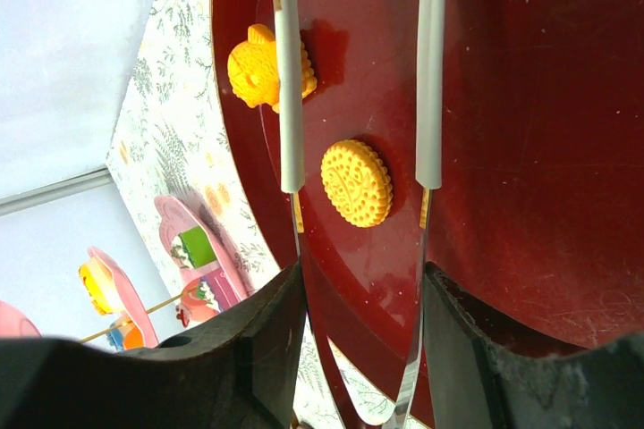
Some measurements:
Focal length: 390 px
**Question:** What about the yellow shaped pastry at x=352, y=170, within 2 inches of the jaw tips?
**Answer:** no

